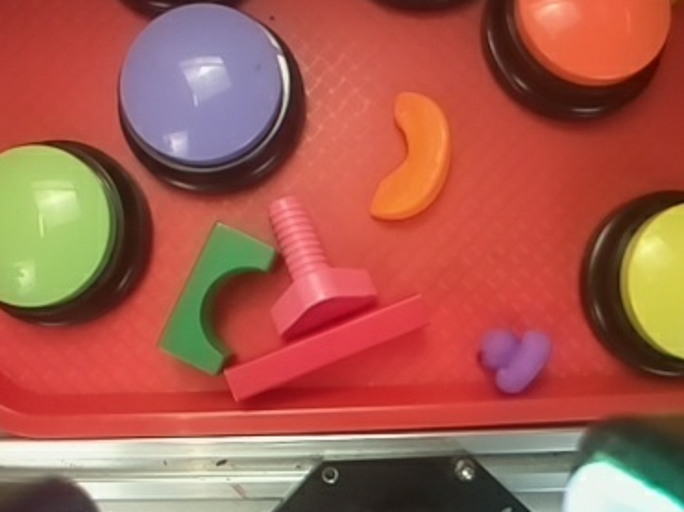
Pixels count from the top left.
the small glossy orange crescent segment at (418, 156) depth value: 28 cm.
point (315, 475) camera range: 26 cm.
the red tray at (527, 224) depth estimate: 29 cm.
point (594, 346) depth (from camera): 28 cm.
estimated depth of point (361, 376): 28 cm.
